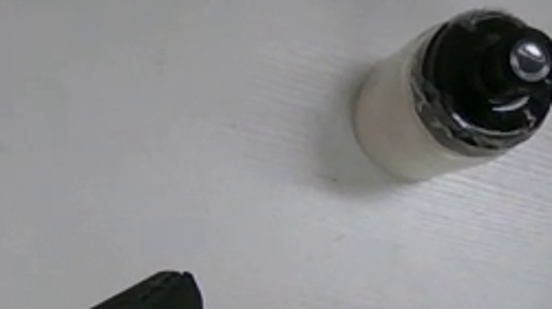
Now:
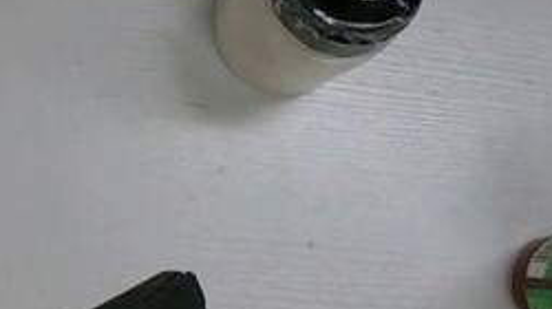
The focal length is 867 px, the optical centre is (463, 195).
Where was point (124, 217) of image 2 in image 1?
[250, 267]
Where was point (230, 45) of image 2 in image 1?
[368, 129]
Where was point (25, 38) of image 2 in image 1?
[195, 99]
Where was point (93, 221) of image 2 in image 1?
[223, 267]
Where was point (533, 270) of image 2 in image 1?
out of view
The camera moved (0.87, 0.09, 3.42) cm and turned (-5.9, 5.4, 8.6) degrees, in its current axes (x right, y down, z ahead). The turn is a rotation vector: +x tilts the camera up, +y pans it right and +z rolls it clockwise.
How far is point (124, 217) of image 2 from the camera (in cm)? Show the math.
In image 1: (250, 267)
Lens distortion: small
Without the rotation = (250, 267) rotated by (5.9, -5.4, -8.6) degrees = (170, 217)
Shift in x = 170 - 124 = 46 px
Pixels from centre = 170 - 463 = -293 px
Depth = (focal length * move right - pixels from centre * move ahead) / shift = (867 * 0.87 - (-293) * 3.42) / 46 = (754.29 - (-1002.06)) / 46 = 1756.35 / 46 = 38.2 cm
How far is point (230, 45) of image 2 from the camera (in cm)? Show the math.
In image 1: (368, 129)
Lens distortion: small
Without the rotation = (368, 129) rotated by (5.9, -5.4, -8.6) degrees = (267, 58)
Shift in x = 267 - 230 = 37 px
Pixels from centre = 267 - 463 = -196 px
Depth = (focal length * move right - pixels from centre * move ahead) / shift = (867 * 0.87 - (-196) * 3.42) / 37 = (754.29 - (-670.32)) / 37 = 1424.61 / 37 = 38.5 cm
